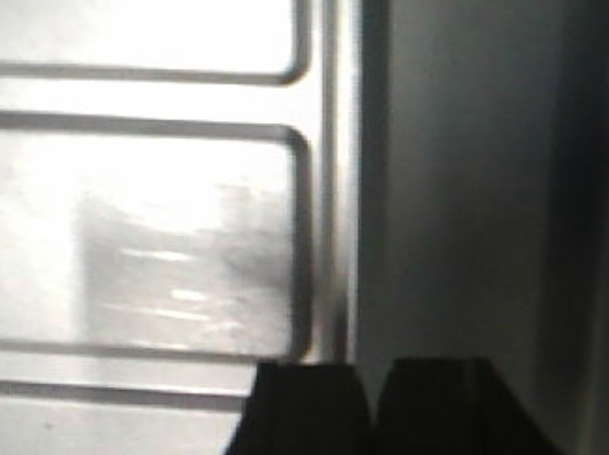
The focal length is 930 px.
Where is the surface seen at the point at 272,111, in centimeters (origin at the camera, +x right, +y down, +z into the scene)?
(-0.5, -1.8, 14.0)

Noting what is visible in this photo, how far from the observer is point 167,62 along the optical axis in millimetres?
138

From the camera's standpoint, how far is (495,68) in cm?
14.3

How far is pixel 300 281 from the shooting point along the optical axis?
15.2 centimetres

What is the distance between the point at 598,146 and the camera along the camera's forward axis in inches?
5.74

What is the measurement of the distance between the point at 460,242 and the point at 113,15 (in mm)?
66

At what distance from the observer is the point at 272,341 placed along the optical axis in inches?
6.03

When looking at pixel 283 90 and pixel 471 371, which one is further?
pixel 283 90

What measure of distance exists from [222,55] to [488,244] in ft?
0.177

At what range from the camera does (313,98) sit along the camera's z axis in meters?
0.140

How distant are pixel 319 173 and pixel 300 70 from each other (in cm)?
1.7

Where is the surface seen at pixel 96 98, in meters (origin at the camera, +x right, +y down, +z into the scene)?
(-0.032, -0.020, 0.143)

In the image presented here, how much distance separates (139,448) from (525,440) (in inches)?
3.47

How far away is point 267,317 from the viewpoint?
6.03 inches

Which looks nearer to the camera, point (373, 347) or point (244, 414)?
point (244, 414)

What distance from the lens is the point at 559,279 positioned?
0.154 metres

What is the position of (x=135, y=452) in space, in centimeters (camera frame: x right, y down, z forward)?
(-2.9, 3.8, 16.4)

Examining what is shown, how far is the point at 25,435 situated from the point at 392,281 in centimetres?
6.8

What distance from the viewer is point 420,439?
95 mm

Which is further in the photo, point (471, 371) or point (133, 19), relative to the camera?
point (133, 19)
